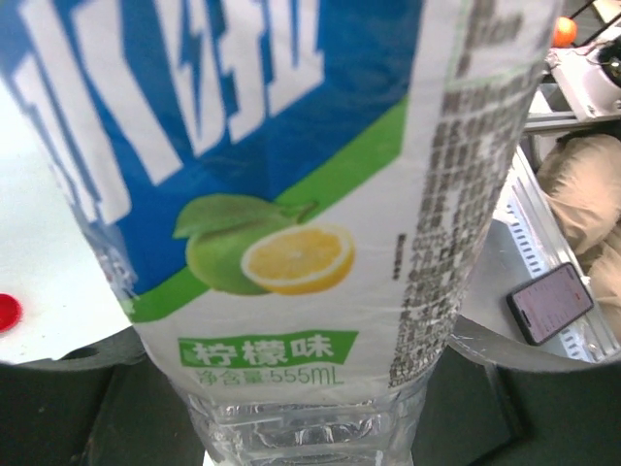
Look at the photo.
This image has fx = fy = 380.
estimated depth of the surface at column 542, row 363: 6.4 centimetres
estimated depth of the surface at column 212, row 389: 7.6 centimetres
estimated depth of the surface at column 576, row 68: 76.8 centimetres
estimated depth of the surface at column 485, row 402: 6.6 centimetres
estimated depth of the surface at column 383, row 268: 6.0 centimetres
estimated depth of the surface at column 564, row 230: 65.9 centimetres
